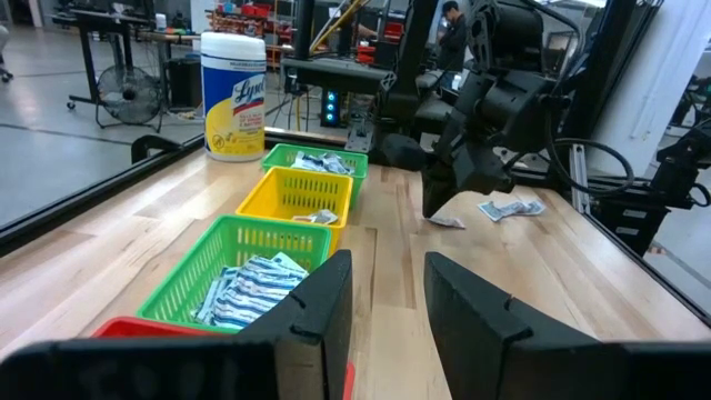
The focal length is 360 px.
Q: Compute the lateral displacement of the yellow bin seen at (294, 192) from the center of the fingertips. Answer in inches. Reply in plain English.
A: In the left-right direction, the yellow bin is displaced from the claw by 4.1 in to the left.
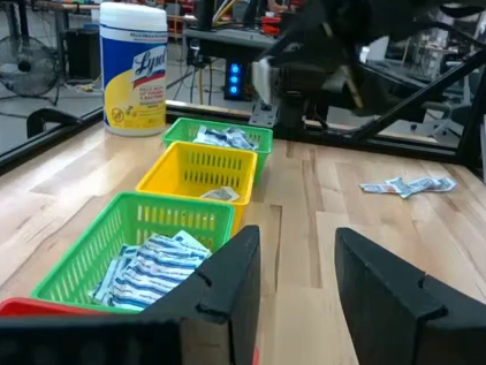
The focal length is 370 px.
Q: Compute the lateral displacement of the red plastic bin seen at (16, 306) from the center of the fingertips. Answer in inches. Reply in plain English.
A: In the left-right direction, the red plastic bin seen at (16, 306) is displaced from the claw by 6.4 in to the left.
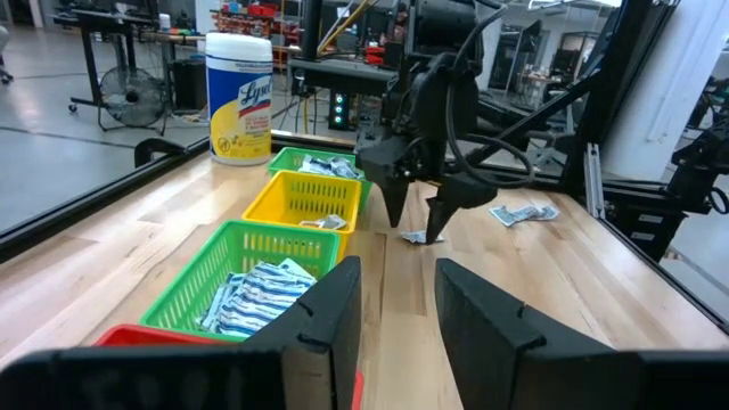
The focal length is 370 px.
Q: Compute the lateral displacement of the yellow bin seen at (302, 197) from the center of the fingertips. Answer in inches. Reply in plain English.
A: In the left-right direction, the yellow bin is displaced from the claw by 4.1 in to the left.
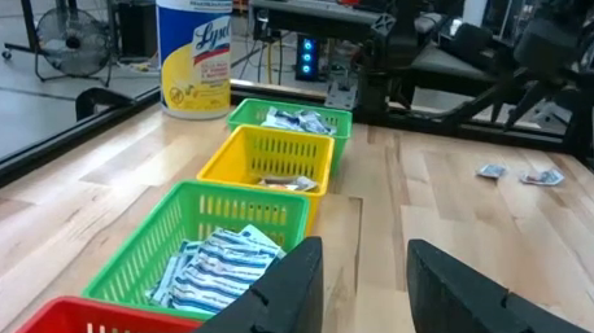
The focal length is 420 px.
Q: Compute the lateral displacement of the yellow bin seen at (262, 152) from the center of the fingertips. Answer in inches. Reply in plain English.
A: In the left-right direction, the yellow bin seen at (262, 152) is displaced from the claw by 3.7 in to the left.
